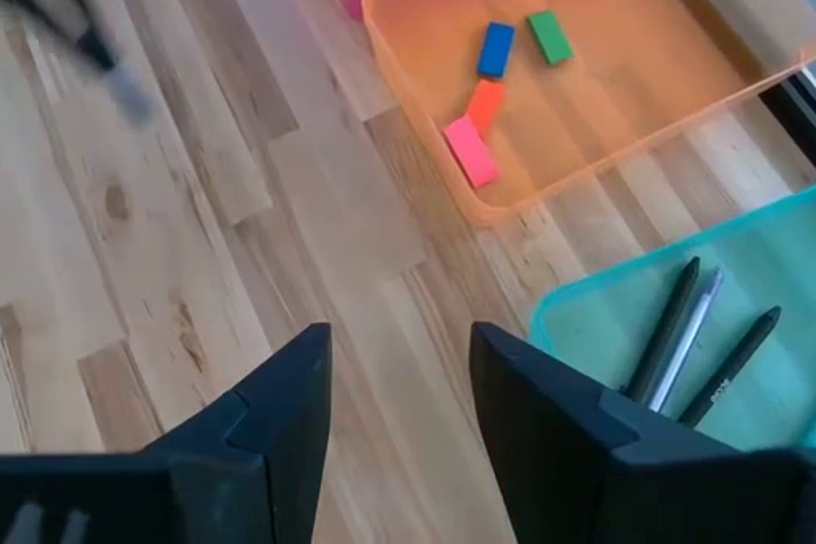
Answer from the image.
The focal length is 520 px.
Should the TCP slide left or right to align with the pink-red eraser at (462,133)?
right

For alignment with the blue eraser at (497,49), what lateral step should the arm take in centimeters? Round it.
right 10

For the hand to aim right at the orange bin at (691,33), up or down according to its camera?
up

